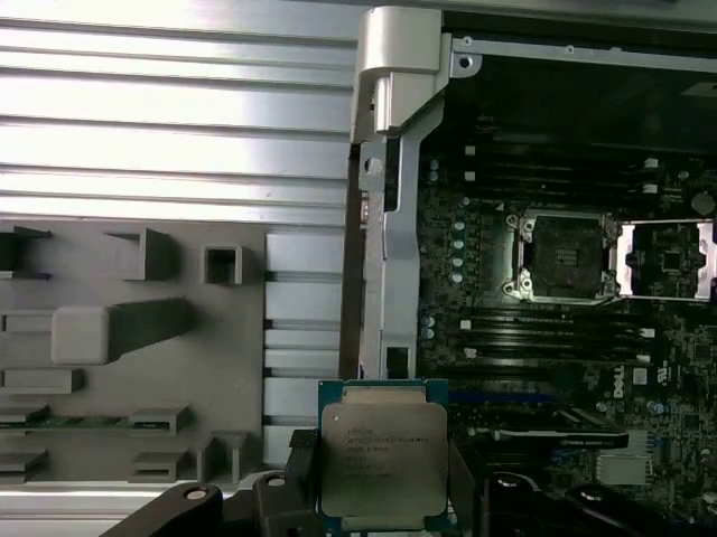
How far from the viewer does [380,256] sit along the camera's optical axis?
0.696 feet

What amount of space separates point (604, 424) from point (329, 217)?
9.97 inches

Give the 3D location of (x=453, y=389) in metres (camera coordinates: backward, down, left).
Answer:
(-0.349, 0.092, -0.076)

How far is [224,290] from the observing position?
361 millimetres

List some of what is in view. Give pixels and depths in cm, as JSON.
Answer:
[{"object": "cpu", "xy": [383, 457], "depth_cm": 14.8}]

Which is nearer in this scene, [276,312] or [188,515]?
[188,515]

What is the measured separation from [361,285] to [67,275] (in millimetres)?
236

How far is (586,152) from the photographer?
360mm

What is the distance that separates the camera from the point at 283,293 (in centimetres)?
36.9

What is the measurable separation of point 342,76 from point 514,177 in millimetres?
166

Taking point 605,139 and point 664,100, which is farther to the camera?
point 605,139

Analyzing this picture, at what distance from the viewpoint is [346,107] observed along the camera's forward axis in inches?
14.72

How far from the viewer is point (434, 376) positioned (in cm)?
35.3

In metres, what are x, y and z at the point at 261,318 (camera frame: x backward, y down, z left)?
(-0.363, 0.037, 0.077)

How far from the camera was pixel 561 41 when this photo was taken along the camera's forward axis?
8.27 inches

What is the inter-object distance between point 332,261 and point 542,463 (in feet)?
0.776

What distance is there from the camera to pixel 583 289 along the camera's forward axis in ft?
1.177

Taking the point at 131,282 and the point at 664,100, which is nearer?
the point at 664,100
